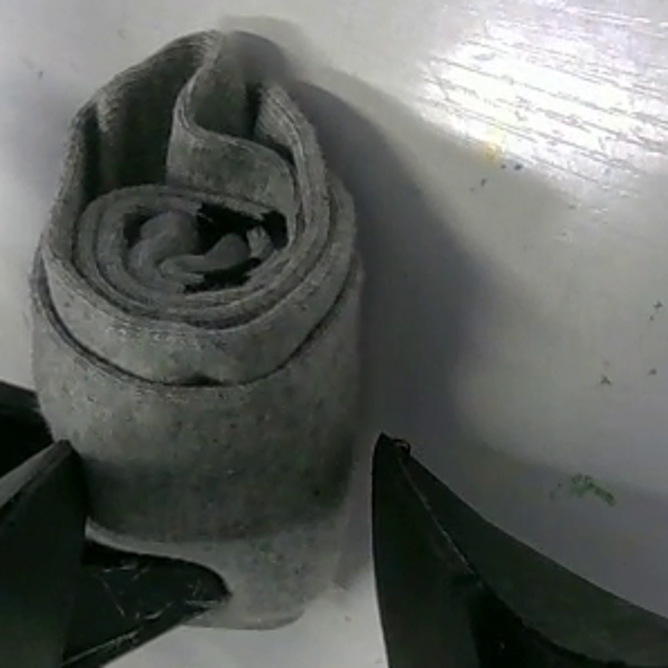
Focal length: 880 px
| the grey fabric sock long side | 9 cm |
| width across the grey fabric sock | 5 cm |
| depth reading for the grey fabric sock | 14 cm |
